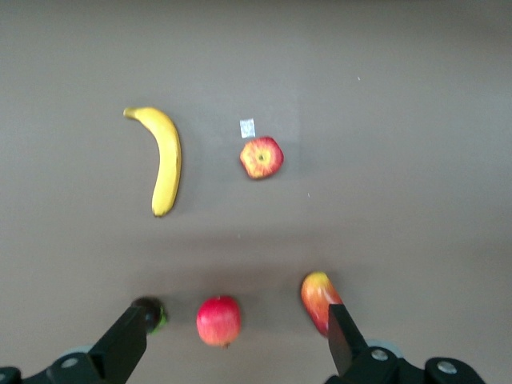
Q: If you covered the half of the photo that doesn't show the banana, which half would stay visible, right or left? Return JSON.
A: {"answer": "left"}
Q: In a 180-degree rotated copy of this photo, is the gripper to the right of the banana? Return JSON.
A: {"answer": "no"}
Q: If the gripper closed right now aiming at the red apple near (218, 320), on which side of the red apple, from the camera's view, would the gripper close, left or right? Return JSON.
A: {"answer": "right"}
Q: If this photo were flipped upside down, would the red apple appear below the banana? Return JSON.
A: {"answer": "no"}
